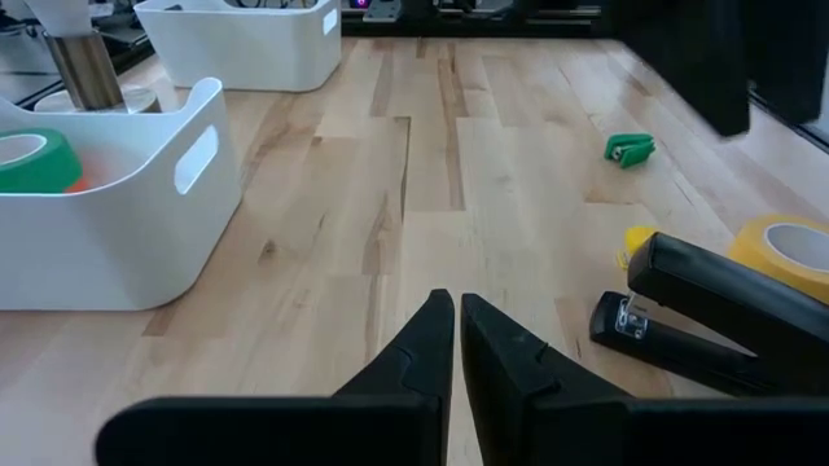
**Question:** Which way should the end effector shift to line up with the green roll, left or right? Answer in JSON.
**Answer:** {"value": "left"}

**Question:** How far forward until the jaws are level with the white bin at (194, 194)? Measure in mm. Roughly is fine. Answer in JSON.
**Answer:** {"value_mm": 128}

**Question:** How far should the end effector advance along its axis to be level with the green roll? Measure in mm. Roughly is fine. Answer in JSON.
**Answer:** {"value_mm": 153}

**Question:** Say whether the arm needs to shift left or right to align with the white bin. Answer in JSON.
**Answer:** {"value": "left"}

**Question:** Estimate the vertical offset, in the gripper's frame, from the end-effector axis to the green roll. Measure in mm. Roughly is fine. Answer in JSON. Count down as positive.
**Answer:** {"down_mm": -16}

